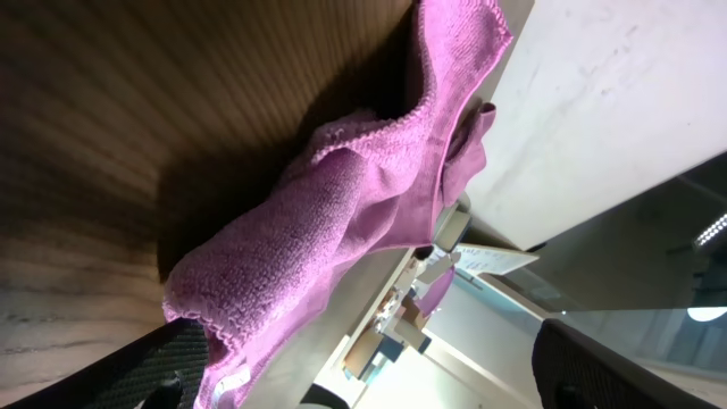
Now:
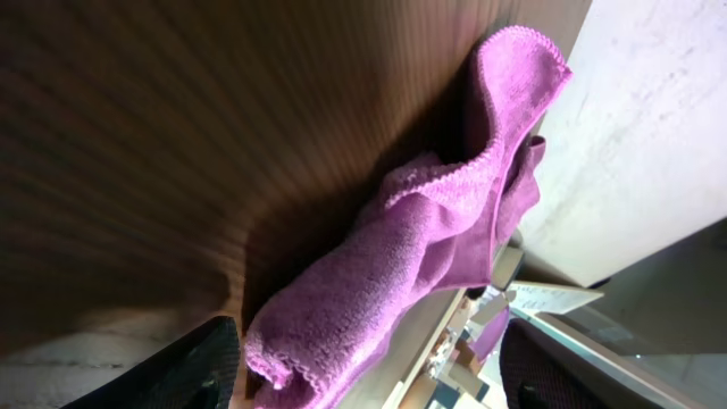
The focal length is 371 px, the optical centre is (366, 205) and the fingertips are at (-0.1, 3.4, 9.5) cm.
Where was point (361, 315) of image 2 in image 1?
[282, 273]
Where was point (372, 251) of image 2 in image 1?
[297, 208]
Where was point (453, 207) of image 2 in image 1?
[385, 165]
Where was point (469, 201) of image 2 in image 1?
[402, 160]
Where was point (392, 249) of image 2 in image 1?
[319, 206]
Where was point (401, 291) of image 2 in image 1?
[326, 249]
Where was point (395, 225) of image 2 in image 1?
[324, 182]
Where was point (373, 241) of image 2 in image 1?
[299, 198]
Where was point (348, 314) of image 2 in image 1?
[267, 271]
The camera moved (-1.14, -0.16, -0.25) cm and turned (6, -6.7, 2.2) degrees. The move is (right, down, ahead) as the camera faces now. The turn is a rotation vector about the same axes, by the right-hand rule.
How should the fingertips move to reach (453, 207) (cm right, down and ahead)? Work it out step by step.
Match in image 1: (385, 165)
Lens distortion: small
With the camera's turn undone = (385, 165) rotated by (-6, 6.7, -2.2) degrees = (428, 202)
Parallax in x = 428 - 453 = -25 px
Pixels from centre = 428 - 366 = 62 px
Depth = (focal length * move right - pixels from centre * move ahead) / parallax = (371 * (-1.14) - 62 * (-0.25)) / (-25) = (-422.94 - (-15.5)) / (-25) = -407.44 / (-25) = 16.3 cm
Right of the camera = (x - centre x) * depth / focal length = (453 - 366) * 16.3 / 371 = 3.8 cm
Down from the camera = (y - centre y) * depth / focal length = (207 - 205) * 16.3 / 371 = 0.1 cm
Offset = (right, down, depth) - fingertips = (3.8, 0.1, 16.3) - (-0.1, 3.4, 9.5) = (3.9, -3.3, 6.8) cm
Would the fingertips close on that exact spot? no
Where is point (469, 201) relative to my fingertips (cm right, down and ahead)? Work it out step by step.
Match in image 1: (402, 160)
Lens distortion: small
With the camera's turn undone = (402, 160) rotated by (-6, 6.7, -2.2) degrees = (445, 196)
Parallax in x = 445 - 469 = -24 px
Pixels from centre = 445 - 366 = 79 px
Depth = (focal length * move right - pixels from centre * move ahead) / parallax = (371 * (-1.14) - 79 * (-0.25)) / (-24) = (-422.94 - (-19.75)) / (-24) = -403.19 / (-24) = 16.8 cm
Right of the camera = (x - centre x) * depth / focal length = (469 - 366) * 16.8 / 371 = 4.7 cm
Down from the camera = (y - centre y) * depth / focal length = (201 - 205) * 16.8 / 371 = -0.2 cm
Offset = (right, down, depth) - fingertips = (4.7, -0.2, 16.8) - (-0.1, 3.4, 9.5) = (4.8, -3.6, 7.3) cm
Would the fingertips close on that exact spot? no
